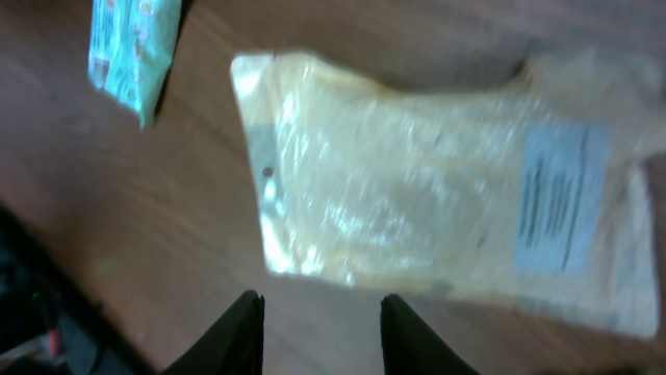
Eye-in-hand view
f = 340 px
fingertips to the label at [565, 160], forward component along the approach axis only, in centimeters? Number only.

10.0

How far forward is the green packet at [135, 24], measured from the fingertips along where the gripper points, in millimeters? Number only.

207

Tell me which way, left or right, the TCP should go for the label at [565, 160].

right

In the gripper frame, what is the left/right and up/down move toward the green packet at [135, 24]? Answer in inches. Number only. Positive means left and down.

[5.8, -3.0]

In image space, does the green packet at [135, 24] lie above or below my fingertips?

above

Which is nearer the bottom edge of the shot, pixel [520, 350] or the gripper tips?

pixel [520, 350]

